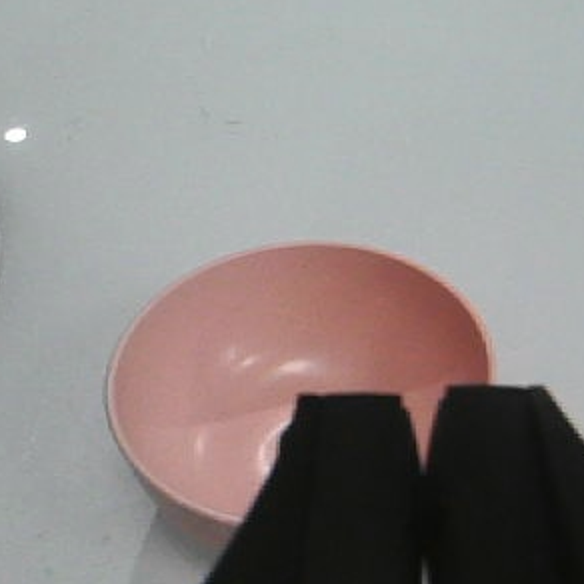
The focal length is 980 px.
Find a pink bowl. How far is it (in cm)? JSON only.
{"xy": [269, 343], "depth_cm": 39.5}
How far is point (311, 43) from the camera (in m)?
0.67
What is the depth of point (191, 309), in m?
0.38
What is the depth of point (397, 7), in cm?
71.4
